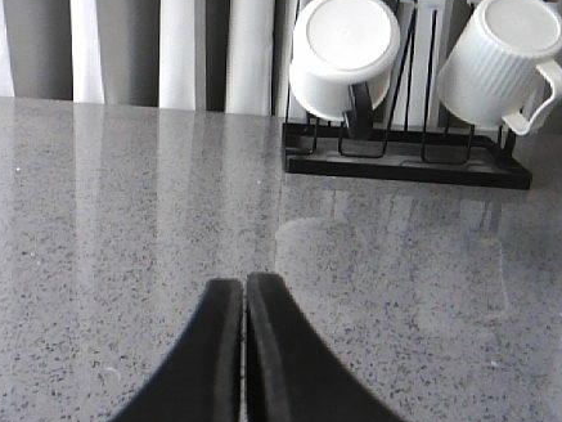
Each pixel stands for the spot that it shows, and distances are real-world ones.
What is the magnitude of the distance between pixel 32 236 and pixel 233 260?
138mm

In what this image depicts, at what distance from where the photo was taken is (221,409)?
0.242 feet

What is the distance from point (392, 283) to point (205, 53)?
449mm

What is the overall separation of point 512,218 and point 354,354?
0.247m

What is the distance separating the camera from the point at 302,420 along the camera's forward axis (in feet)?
0.234

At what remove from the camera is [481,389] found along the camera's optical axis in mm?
313

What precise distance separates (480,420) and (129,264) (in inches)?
8.65

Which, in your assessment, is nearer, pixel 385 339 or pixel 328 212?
pixel 385 339

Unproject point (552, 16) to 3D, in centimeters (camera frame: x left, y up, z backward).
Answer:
(-22.2, 16.0, -52.3)

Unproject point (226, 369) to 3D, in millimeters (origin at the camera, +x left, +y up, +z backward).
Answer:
(7, -20, -84)

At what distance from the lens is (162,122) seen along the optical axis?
0.699 meters

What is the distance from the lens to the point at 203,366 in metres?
0.084

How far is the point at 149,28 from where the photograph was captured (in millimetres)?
766

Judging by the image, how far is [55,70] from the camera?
0.783 metres

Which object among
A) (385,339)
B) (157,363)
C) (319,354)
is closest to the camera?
(319,354)

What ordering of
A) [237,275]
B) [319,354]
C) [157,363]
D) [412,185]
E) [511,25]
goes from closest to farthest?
[319,354] < [157,363] < [237,275] < [511,25] < [412,185]

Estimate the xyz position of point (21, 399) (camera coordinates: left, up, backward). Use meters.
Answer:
(0.114, -0.083, -0.284)

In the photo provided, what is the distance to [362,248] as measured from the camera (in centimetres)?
44.3

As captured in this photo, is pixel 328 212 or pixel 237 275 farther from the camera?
pixel 328 212

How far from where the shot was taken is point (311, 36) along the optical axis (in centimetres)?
50.8

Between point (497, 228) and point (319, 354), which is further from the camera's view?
point (497, 228)

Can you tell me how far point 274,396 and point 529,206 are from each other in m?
0.511

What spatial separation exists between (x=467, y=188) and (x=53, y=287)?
36.4 cm
